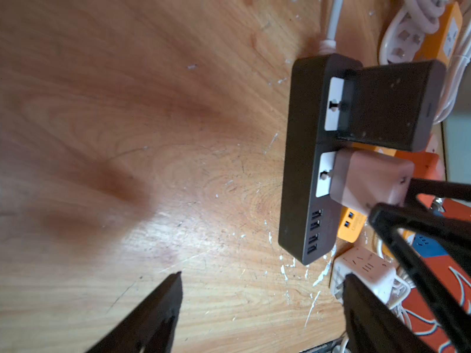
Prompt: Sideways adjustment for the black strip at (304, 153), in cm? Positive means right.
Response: 3.3

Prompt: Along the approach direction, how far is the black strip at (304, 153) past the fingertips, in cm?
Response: 7.3

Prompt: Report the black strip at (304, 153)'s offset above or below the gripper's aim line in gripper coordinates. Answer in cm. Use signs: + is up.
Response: 3.3

